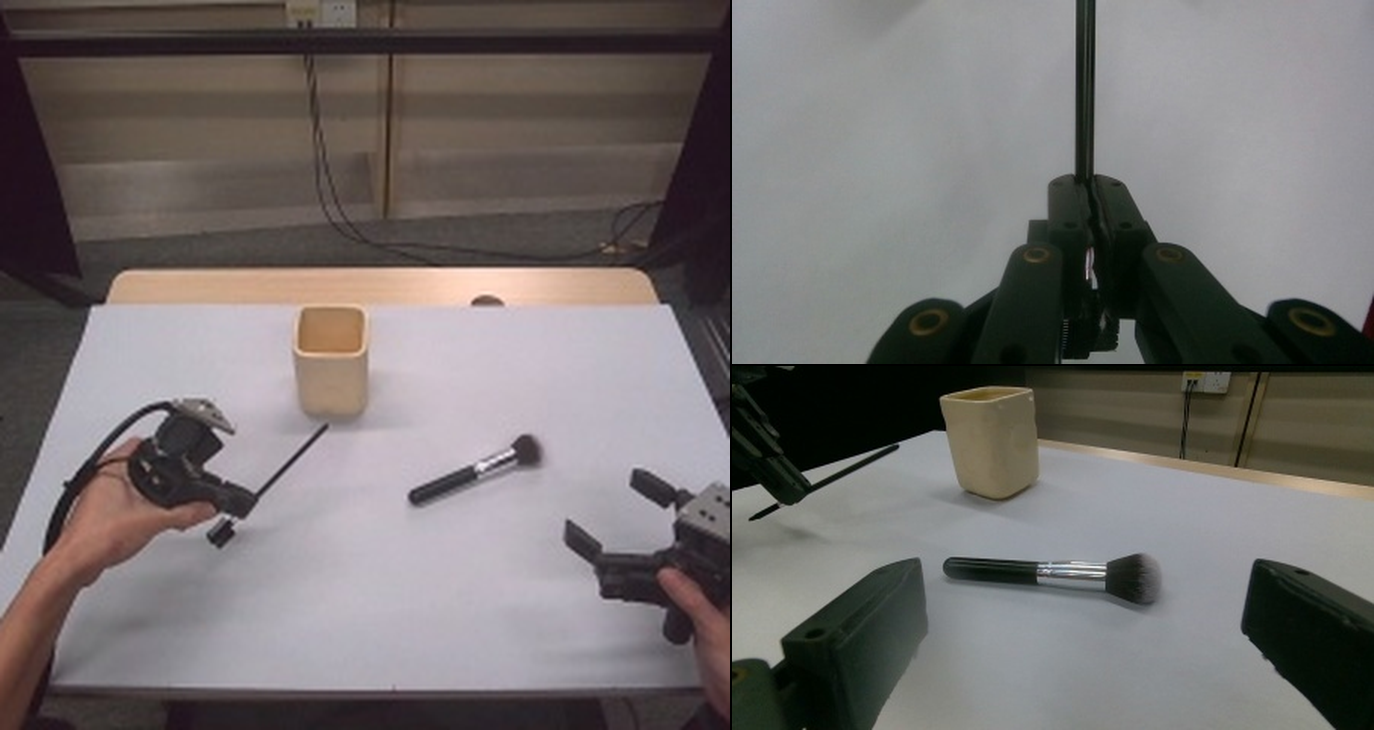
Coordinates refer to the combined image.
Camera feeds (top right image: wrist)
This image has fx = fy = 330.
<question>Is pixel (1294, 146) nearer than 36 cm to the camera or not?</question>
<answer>yes</answer>
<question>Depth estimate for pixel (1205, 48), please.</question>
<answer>approximately 18.8 cm</answer>
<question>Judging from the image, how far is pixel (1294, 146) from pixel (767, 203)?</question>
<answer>approximately 25.7 cm</answer>
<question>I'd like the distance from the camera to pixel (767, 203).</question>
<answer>approximately 12.7 cm</answer>
